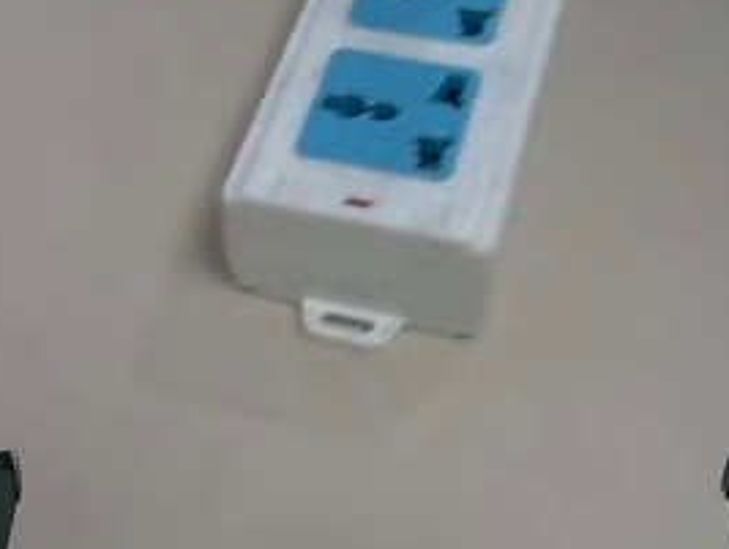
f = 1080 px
What's the distance to the spot at (492, 501) from the camera position?
[a] 22.1 centimetres
[b] 34.7 centimetres
a
The spot at (468, 304) and the spot at (86, 45): which is further from the camera?
[a] the spot at (468, 304)
[b] the spot at (86, 45)
b
closer one? the spot at (140, 279) / the spot at (36, 53)
[a] the spot at (140, 279)
[b] the spot at (36, 53)
a
